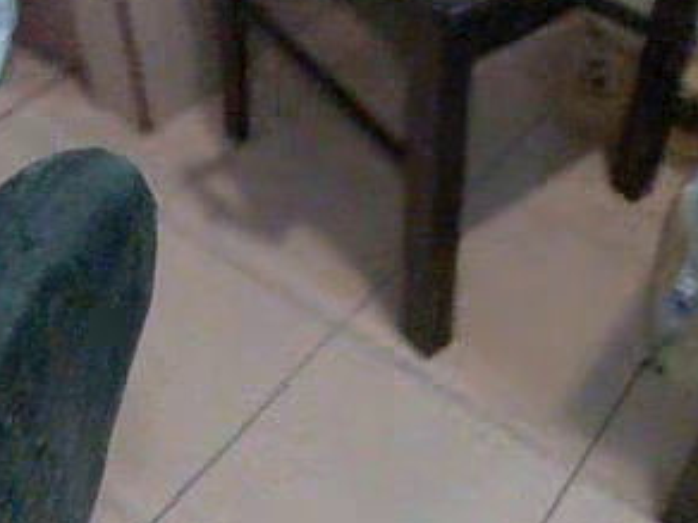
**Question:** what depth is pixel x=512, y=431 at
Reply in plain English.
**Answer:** Roughly 0.932 m.

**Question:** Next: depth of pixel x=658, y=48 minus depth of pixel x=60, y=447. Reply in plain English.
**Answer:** The gap is 0.889 m.

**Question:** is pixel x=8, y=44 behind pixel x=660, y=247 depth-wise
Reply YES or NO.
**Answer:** YES

